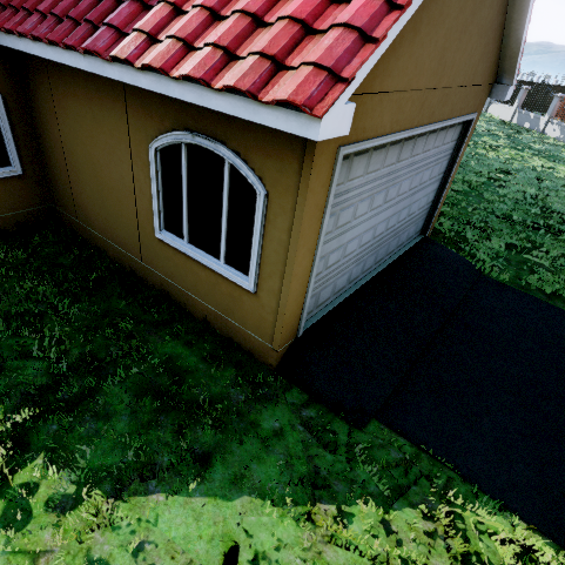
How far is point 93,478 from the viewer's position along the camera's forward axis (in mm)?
3546

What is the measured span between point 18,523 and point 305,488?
2757 mm

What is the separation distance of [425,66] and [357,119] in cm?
152

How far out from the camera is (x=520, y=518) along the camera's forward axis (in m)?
4.02

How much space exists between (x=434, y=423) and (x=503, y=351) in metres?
2.37

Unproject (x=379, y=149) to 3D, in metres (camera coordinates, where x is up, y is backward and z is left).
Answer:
(1.68, -5.07, -1.24)

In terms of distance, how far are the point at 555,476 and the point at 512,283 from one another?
192 inches

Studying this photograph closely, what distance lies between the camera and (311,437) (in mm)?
4413

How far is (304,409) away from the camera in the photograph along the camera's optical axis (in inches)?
187

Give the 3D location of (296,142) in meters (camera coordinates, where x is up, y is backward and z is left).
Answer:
(1.31, -3.72, -0.12)

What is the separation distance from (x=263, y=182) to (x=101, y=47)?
2.28 meters

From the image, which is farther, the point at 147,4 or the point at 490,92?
the point at 490,92

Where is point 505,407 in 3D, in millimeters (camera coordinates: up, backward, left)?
(-1786, -5356, -3146)

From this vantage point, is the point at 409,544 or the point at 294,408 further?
the point at 294,408

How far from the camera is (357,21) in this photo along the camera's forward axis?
3133 mm

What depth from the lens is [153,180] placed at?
17.3 ft

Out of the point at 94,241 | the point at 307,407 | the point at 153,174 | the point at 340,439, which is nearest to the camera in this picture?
the point at 340,439

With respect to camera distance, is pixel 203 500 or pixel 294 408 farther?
pixel 294 408

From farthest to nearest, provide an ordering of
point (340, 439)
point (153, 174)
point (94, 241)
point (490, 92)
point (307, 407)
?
point (490, 92) → point (94, 241) → point (153, 174) → point (307, 407) → point (340, 439)

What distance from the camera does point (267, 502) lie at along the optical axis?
11.9 ft

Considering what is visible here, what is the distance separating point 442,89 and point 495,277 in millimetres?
4671

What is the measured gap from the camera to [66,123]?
6.17 m

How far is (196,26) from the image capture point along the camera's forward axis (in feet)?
12.5
